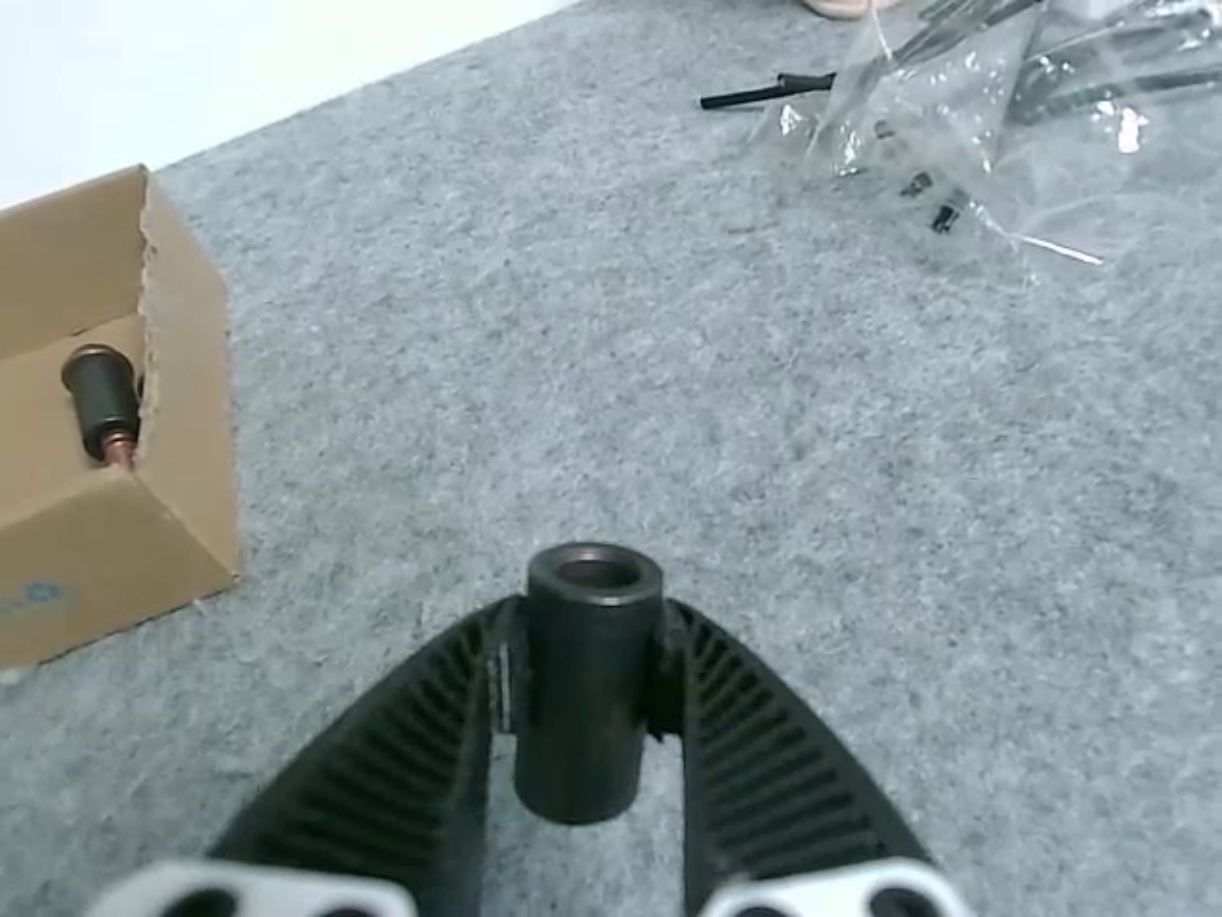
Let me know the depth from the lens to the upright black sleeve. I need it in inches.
It's about 4.9 inches away.

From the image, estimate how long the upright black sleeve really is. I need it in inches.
I make the upright black sleeve about 1.7 inches.

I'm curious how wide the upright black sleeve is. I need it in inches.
0.9 inches

